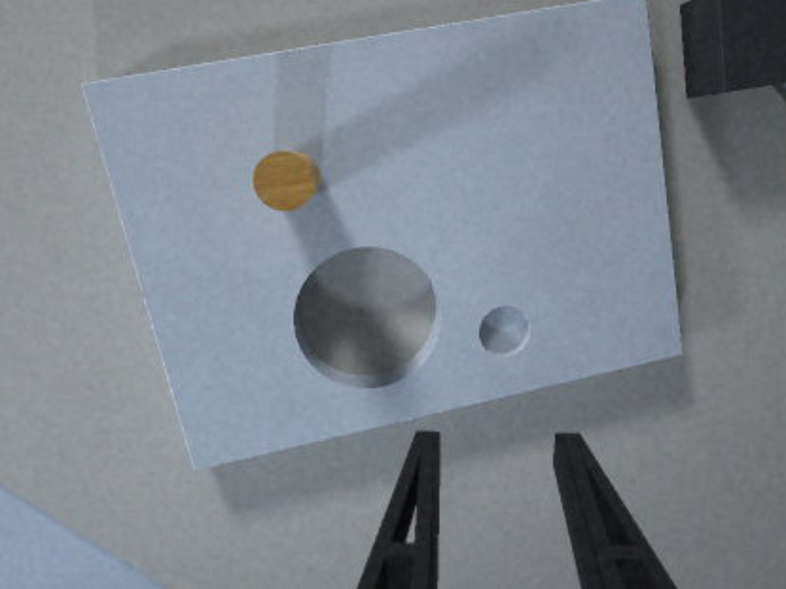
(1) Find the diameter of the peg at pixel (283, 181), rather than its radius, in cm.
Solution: Around 1.7 centimetres
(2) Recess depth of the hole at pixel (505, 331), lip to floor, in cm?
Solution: Around 0.4 centimetres
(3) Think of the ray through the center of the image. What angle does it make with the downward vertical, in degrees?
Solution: Around 13°
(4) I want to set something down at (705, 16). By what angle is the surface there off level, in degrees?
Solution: Around 90°
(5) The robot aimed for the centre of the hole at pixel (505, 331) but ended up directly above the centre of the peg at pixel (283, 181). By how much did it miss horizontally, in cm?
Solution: Around 9.5 centimetres
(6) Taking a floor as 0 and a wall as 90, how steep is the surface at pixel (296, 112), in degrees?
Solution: Around 0°
